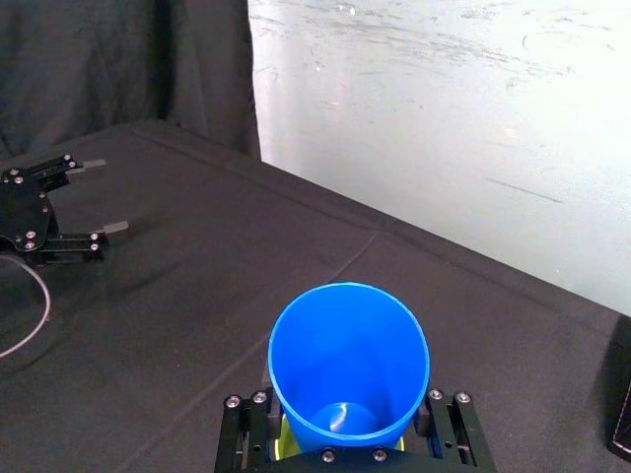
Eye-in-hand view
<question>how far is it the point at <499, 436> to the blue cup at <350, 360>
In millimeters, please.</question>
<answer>178 mm.</answer>
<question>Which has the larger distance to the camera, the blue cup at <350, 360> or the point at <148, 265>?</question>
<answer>The point at <148, 265>.</answer>
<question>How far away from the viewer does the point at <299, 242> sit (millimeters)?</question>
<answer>464 mm.</answer>
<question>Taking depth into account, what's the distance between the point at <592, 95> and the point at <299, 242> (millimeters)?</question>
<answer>442 mm.</answer>
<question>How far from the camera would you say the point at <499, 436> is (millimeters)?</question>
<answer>284 mm.</answer>
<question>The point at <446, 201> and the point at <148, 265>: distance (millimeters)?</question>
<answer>549 mm.</answer>
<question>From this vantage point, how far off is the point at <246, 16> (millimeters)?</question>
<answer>744 mm.</answer>
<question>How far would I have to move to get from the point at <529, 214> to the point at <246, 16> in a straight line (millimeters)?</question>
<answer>637 mm.</answer>
